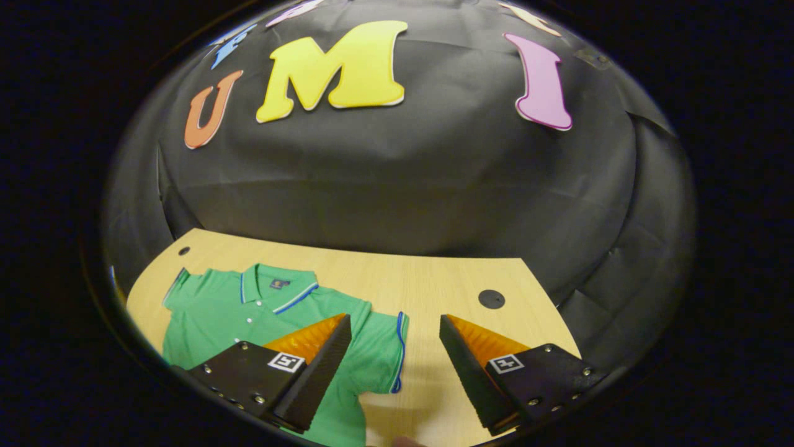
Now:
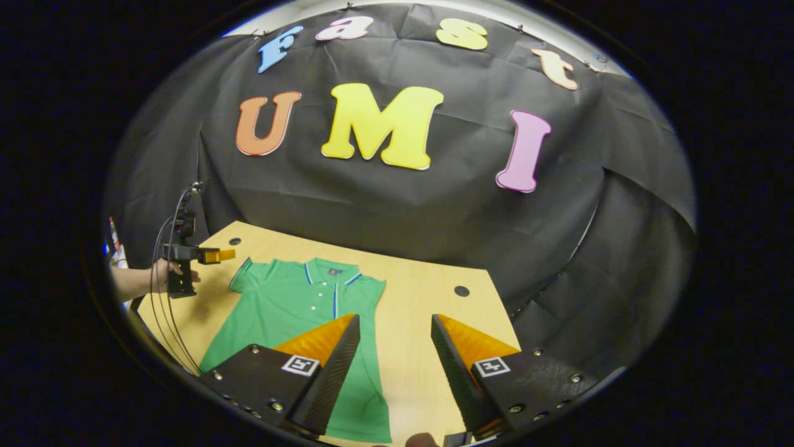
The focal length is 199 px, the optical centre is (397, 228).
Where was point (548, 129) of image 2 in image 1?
[557, 58]
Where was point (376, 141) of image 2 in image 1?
[321, 84]
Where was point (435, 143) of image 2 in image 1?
[408, 71]
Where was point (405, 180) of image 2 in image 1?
[370, 124]
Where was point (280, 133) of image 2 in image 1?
[219, 115]
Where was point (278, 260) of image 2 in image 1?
[214, 270]
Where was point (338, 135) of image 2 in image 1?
[274, 93]
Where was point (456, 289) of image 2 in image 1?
[482, 296]
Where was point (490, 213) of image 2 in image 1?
[518, 165]
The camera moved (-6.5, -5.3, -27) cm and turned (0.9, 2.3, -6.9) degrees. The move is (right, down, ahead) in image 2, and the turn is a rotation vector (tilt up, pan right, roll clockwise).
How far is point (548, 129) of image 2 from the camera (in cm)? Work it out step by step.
In image 1: (557, 58)
Lens distortion: too large to triangulate
Estimated depth ~ 44.1 cm
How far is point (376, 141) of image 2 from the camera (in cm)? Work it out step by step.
In image 1: (321, 84)
Lens distortion: too large to triangulate
Estimated depth ~ 55.9 cm
